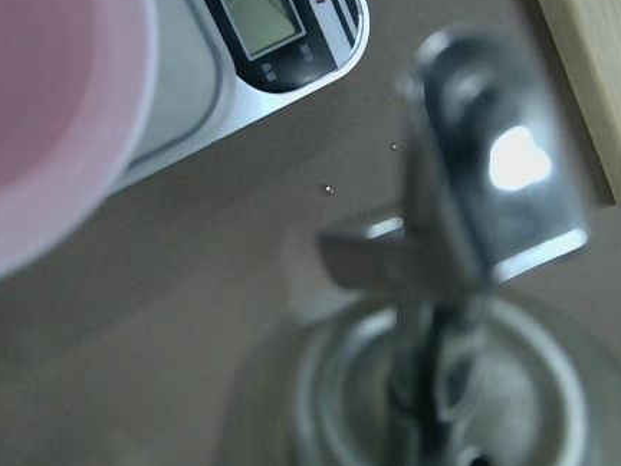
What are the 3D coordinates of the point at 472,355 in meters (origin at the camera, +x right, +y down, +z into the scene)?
(0.032, 0.024, 0.132)

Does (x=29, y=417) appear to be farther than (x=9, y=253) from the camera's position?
Yes

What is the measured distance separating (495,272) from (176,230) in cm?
14.5

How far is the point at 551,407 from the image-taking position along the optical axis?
146 mm

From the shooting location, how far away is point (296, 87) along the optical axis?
21.4 cm

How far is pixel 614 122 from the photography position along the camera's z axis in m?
0.266

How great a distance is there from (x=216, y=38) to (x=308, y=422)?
10.8 cm

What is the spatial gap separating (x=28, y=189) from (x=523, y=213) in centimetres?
9.1

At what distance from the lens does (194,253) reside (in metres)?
0.234

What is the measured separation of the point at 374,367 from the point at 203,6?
109mm

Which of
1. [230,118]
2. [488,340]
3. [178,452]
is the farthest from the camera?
[178,452]

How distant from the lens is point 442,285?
0.114 metres

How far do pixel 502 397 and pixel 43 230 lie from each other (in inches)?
3.94

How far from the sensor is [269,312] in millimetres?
247

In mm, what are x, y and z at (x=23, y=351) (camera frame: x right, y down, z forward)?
(-93, 38, 221)

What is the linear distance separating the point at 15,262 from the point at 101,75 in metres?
0.042

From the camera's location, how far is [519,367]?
0.490 feet

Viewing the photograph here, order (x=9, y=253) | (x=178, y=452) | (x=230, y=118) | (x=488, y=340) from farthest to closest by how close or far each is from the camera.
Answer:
1. (x=178, y=452)
2. (x=230, y=118)
3. (x=488, y=340)
4. (x=9, y=253)

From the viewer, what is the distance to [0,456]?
0.225m

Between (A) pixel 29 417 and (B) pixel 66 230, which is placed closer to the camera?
(B) pixel 66 230

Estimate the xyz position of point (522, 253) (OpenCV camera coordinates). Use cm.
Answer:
(3.5, 0.3, 10.8)

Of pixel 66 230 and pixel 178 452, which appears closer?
pixel 66 230

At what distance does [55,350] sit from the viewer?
0.224 m
